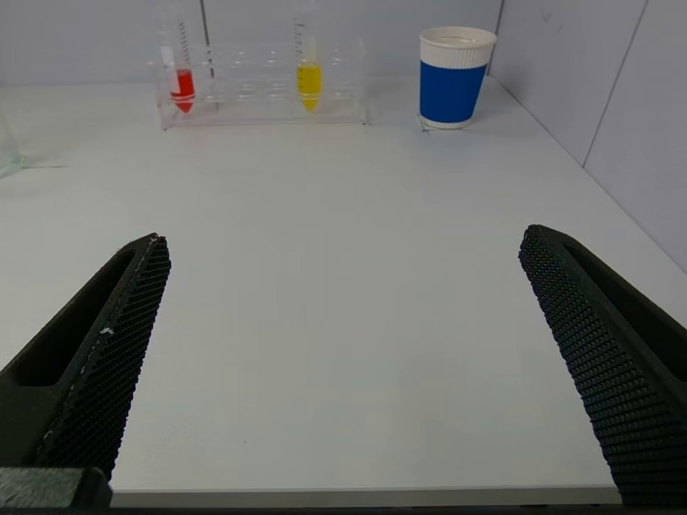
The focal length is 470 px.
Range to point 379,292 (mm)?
321
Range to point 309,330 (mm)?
292
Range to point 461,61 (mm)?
475
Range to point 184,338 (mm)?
283
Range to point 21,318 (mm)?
292
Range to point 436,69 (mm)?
487
